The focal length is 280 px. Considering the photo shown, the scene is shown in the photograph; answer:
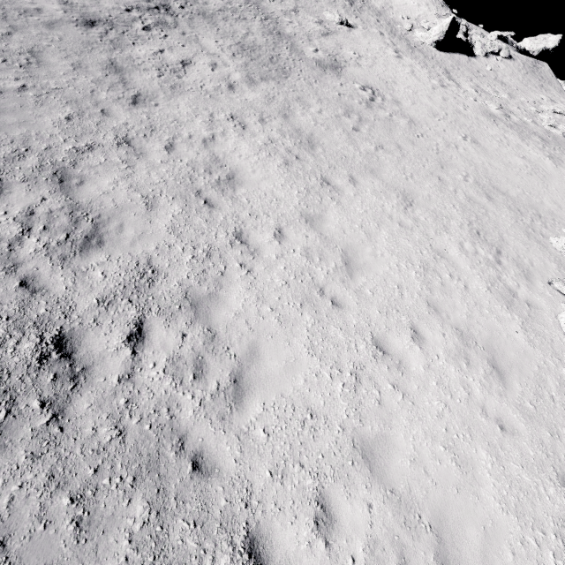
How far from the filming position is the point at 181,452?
4.23m

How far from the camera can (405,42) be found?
24.9 metres

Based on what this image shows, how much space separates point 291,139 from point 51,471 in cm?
1086

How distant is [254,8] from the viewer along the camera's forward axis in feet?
60.7

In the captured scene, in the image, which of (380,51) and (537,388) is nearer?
(537,388)

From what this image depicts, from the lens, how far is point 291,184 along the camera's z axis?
29.2 ft

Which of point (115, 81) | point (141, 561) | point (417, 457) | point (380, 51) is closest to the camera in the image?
point (141, 561)

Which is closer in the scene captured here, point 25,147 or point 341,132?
point 25,147

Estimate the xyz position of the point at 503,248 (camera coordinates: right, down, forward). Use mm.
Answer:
(7363, -1132, 9406)

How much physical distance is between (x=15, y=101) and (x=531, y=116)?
2857 cm

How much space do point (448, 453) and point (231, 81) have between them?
561 inches

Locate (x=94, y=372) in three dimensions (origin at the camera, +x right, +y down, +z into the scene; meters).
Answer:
(-2.93, 1.41, 4.41)

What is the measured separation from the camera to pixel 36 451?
364 cm

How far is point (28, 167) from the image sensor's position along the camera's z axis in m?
6.08

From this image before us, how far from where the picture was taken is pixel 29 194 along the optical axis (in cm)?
575

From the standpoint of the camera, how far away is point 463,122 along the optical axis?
16000 millimetres

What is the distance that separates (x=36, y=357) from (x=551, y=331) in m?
11.5

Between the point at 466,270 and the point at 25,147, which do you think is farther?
the point at 466,270

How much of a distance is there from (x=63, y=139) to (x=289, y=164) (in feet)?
20.2

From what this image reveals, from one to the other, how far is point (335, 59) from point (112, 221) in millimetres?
18096

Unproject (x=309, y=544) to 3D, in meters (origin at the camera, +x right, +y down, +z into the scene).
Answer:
(0.39, 3.75, 4.04)

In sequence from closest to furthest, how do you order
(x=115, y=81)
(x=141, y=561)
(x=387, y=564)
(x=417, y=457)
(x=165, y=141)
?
(x=141, y=561) < (x=387, y=564) < (x=417, y=457) < (x=165, y=141) < (x=115, y=81)

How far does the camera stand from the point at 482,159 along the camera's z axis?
1351 centimetres
